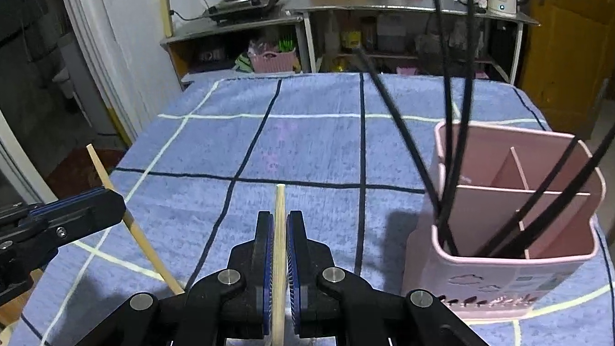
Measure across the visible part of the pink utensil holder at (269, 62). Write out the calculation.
Physical size ~ 20.5 cm
Edge pixels: (251, 63), (295, 60)
Size in the image = sqrt((295 - 251)**2 + (63 - 60)**2) = 44 px
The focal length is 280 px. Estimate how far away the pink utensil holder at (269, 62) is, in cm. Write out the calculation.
Depth = focal length * physical size / size in the image = 280 * 20.5 / 44 = 130.5 cm
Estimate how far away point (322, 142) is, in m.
0.400
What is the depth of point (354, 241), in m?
0.269
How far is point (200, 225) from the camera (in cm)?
32.2
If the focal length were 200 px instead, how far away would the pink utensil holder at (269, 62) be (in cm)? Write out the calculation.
Depth = focal length * physical size / size in the image = 200 * 20.5 / 44 = 93.2 cm
